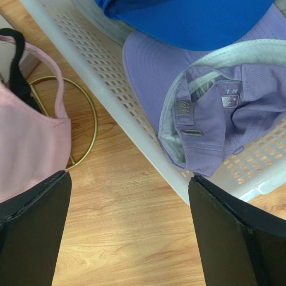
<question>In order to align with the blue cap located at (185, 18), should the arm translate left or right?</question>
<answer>right</answer>
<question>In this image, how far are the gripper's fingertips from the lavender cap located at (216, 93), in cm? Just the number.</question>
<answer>19.2</answer>
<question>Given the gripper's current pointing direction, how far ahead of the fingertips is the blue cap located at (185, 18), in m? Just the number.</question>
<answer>0.198</answer>
